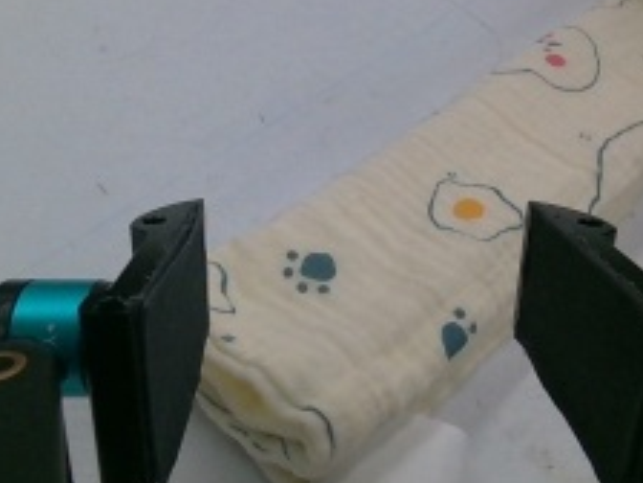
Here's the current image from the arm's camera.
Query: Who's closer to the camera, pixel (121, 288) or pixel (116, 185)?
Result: Closer: pixel (121, 288)
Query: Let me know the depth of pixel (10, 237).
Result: 19.1 centimeters.
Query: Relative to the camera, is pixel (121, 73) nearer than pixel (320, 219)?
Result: No.
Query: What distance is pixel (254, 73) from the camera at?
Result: 25.1 centimeters, roughly.
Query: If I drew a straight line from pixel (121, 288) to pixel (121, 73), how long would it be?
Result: Around 18.4 centimeters.
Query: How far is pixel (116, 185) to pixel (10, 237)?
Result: It comes to 3.7 centimeters.
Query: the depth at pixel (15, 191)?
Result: Close to 20.1 centimeters.
